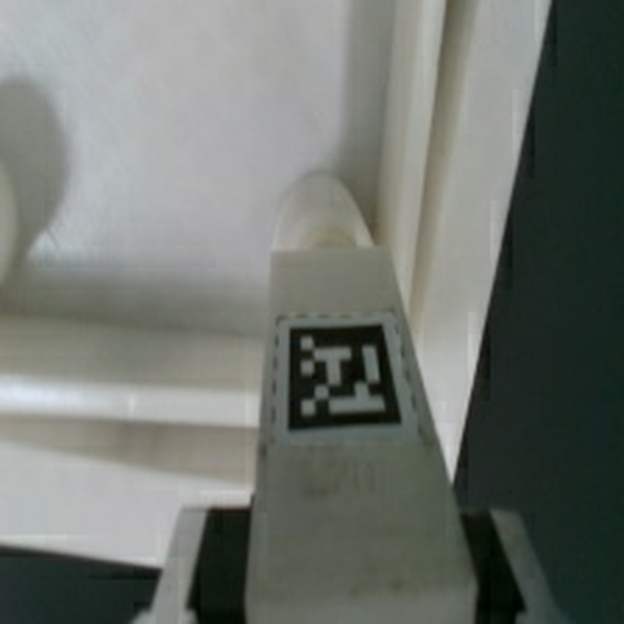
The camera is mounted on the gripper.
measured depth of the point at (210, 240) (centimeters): 14.9
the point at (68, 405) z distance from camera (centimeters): 13.4
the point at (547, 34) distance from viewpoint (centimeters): 14.9
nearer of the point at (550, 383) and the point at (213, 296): point at (213, 296)
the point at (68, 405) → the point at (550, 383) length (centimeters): 17.4
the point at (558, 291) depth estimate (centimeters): 16.9
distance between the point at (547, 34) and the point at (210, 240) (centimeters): 12.0
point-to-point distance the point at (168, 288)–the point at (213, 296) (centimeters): 1.5
